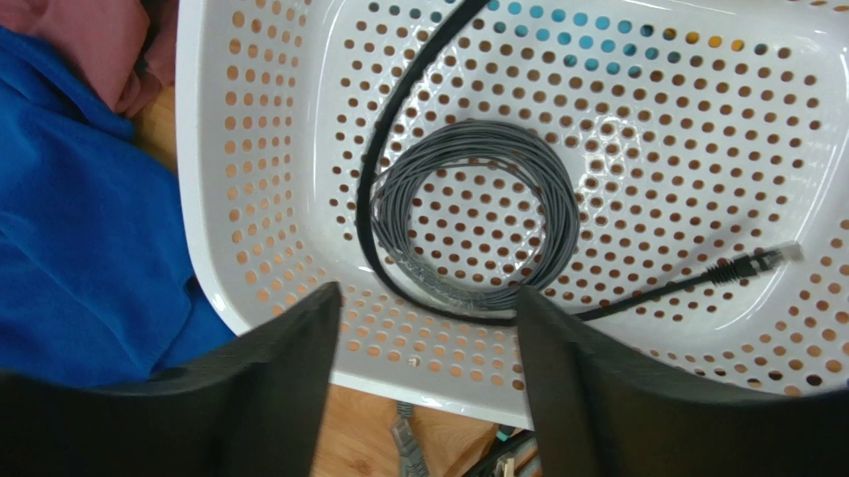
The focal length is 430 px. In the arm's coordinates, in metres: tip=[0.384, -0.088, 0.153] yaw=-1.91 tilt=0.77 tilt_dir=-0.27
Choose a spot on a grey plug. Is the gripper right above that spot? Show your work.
Grey plug: pixel (408, 437)
Where the gripper would land: (443, 250)
Gap right in the image ≈ -0.023 m
Gap up in the image ≈ -0.133 m
Image right, in the arm's axes = (cos(yaw), sin(yaw)) = (cos(-1.91), sin(-1.91)) = (-0.333, -0.943)
Image up, in the arm's axes = (-sin(yaw), cos(yaw)) = (0.943, -0.333)
Move = gap right * image right + gap up * image up = -0.023 * (-0.333, -0.943) + (-0.133) * (0.943, -0.333) = (-0.118, 0.066) m
New position = tip + move = (0.384, -0.088) + (-0.118, 0.066) = (0.266, -0.022) m
Distance to move = sqrt((-0.118)^2 + 0.066^2) = 0.135 m
Lined up (within 0.02 m)? 0.135 >= 0.02, so no
